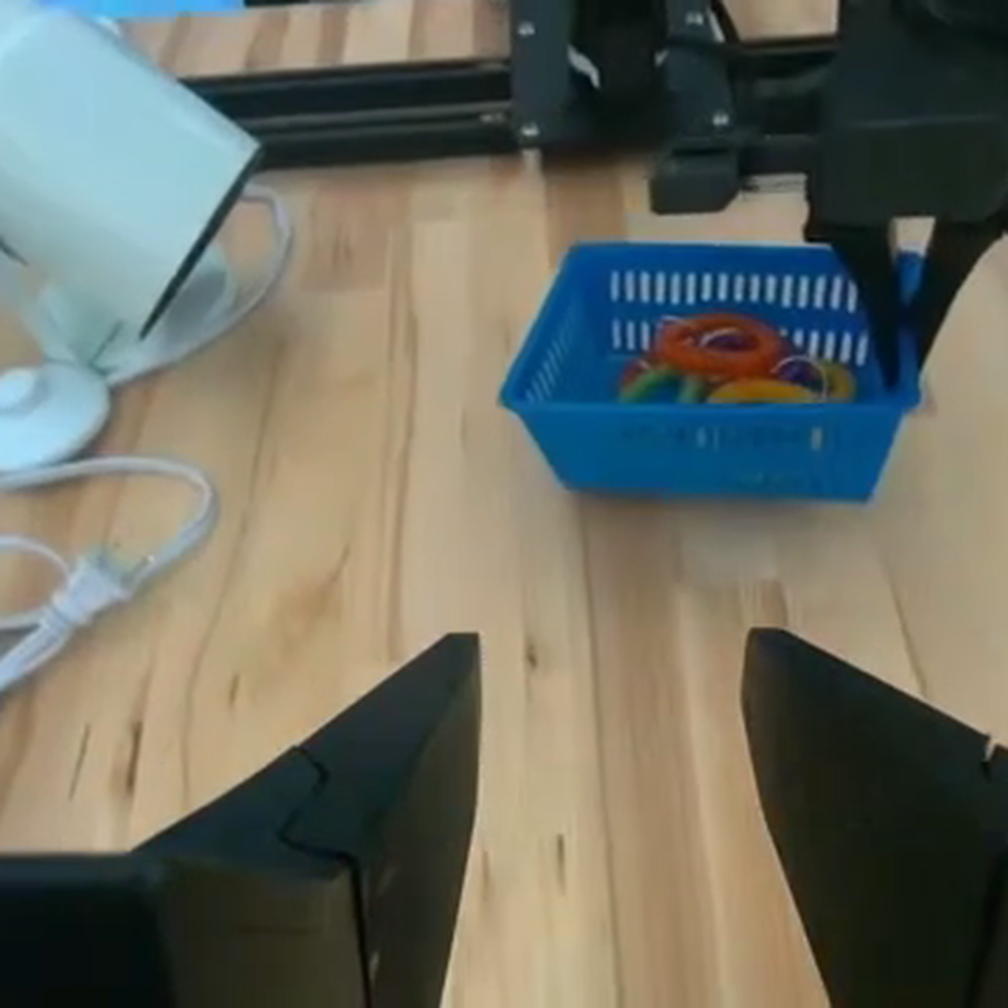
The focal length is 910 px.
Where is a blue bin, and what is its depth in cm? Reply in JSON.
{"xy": [656, 449], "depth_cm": 35.6}
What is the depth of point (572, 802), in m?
0.326
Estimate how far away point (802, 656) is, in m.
0.096
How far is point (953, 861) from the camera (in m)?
0.064
